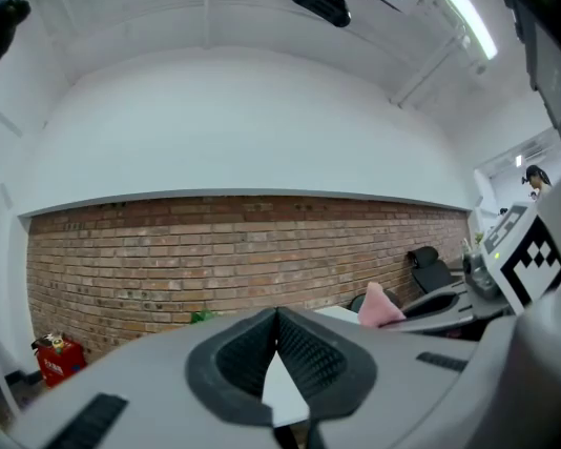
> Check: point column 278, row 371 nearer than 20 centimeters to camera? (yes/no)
No.
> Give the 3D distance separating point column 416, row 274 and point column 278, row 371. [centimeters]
Approximately 112.7 centimeters.
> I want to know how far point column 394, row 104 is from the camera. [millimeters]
I'd estimate 1508 millimeters.
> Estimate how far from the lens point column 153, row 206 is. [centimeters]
About 74.5 centimeters from the camera.
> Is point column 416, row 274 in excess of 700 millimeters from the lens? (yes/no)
Yes.
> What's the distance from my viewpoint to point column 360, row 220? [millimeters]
I'd estimate 1060 millimeters.
